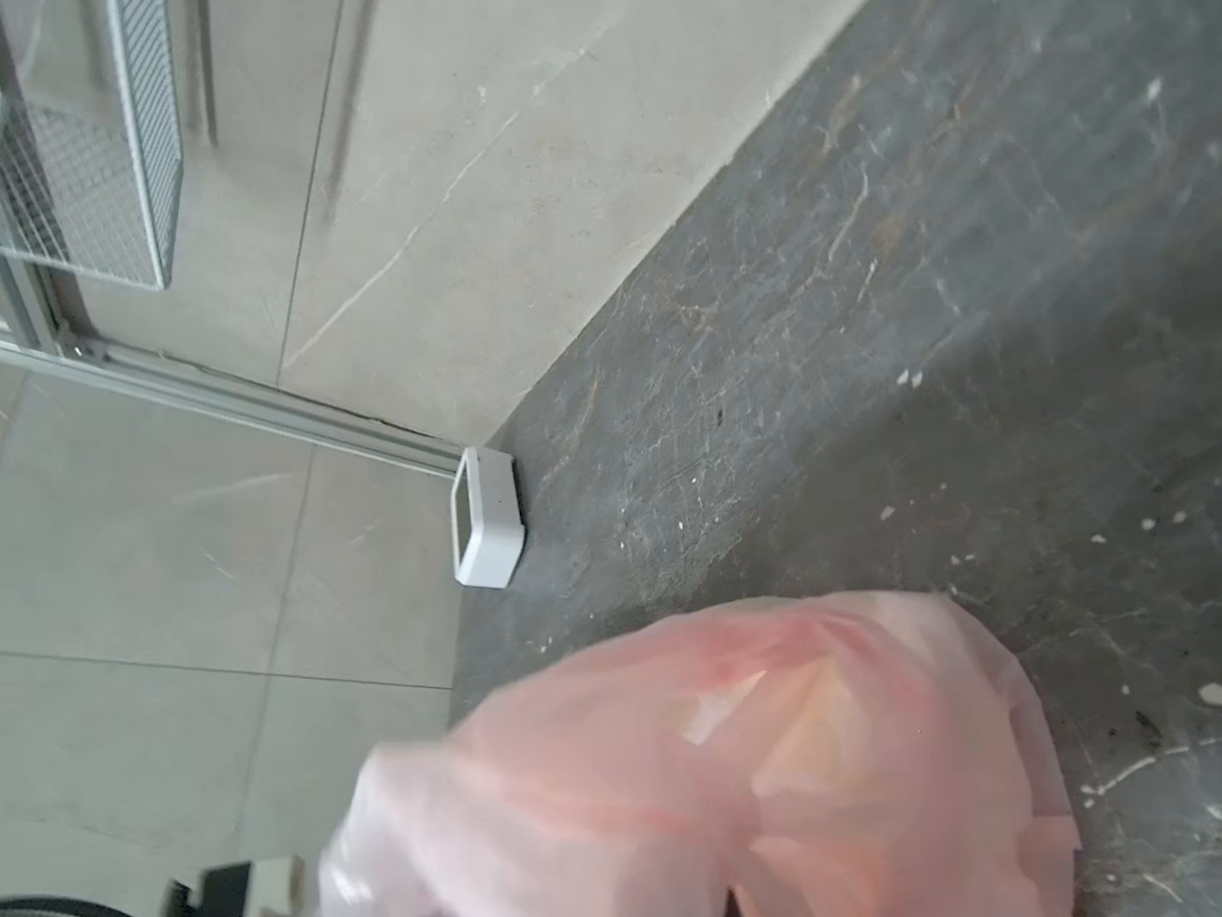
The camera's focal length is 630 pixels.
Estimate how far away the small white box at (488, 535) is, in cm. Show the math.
Physical size: about 13.6 cm
Edges: (483, 448), (491, 587)
Size in the image = sqrt((491 - 483)^2 + (587 - 448)^2) = 139 px
Depth = focal length * physical size / size in the image = 630 * 13.6 / 139 = 61.6 cm
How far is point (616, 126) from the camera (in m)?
0.428
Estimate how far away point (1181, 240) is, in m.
0.188
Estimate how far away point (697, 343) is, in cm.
40.8
